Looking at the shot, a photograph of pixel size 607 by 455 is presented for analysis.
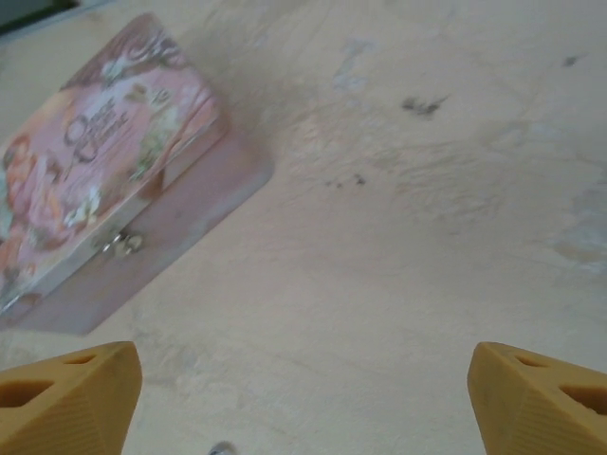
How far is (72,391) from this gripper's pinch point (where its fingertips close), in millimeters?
50

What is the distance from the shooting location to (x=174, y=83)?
277 mm

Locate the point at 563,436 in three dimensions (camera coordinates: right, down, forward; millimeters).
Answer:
(44, 36, 63)

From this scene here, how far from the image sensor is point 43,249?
0.891 ft

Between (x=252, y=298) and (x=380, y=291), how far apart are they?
9.8 cm

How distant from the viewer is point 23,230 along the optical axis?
0.951ft

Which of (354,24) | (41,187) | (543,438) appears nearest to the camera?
(543,438)

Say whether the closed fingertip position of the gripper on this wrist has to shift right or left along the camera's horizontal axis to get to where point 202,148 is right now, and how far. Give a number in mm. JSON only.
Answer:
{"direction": "left", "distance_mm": 68}

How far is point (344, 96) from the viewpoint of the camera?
0.320 m

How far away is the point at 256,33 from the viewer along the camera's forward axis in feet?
1.298

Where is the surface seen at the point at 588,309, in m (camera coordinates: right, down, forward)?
(0.157, 0.046, 0.203)

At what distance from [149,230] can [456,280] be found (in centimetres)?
22.1

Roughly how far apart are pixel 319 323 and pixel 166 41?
253 millimetres

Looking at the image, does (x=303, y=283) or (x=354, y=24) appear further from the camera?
(x=354, y=24)

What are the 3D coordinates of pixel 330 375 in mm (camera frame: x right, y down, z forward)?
(19, 99, 244)

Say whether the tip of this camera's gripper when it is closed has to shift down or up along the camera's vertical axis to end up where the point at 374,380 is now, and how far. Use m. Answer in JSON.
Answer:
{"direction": "down", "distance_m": 0.063}

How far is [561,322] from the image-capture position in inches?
8.10

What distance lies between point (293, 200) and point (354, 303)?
9.8 centimetres

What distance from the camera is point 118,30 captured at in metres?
0.516

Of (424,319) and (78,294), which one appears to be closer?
(424,319)

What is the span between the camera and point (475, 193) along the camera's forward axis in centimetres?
24.8

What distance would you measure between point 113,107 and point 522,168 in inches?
12.08

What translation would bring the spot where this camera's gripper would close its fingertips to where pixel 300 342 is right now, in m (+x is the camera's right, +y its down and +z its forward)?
(-0.001, 0.048, 0.166)

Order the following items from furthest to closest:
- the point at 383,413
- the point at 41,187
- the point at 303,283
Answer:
the point at 41,187 → the point at 303,283 → the point at 383,413

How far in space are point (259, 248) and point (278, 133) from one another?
10.8cm

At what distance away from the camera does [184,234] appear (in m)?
0.310

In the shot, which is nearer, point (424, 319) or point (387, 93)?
point (424, 319)
